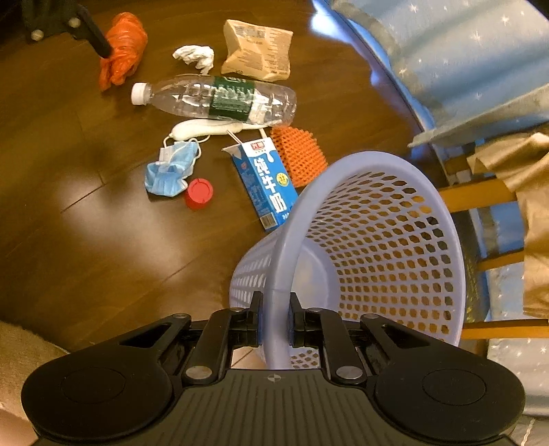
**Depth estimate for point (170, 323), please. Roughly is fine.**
I'd estimate 80 mm.

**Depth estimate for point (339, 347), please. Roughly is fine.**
I'd estimate 67 mm.

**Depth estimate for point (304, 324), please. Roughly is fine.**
I'd estimate 96 mm.

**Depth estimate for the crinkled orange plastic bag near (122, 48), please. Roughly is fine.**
I'd estimate 232 mm.

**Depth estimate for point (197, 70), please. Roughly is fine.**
I'd estimate 339 mm.

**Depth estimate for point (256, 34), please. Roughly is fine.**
I'd estimate 311 mm.

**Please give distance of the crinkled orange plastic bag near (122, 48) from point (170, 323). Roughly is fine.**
Approximately 370 mm.

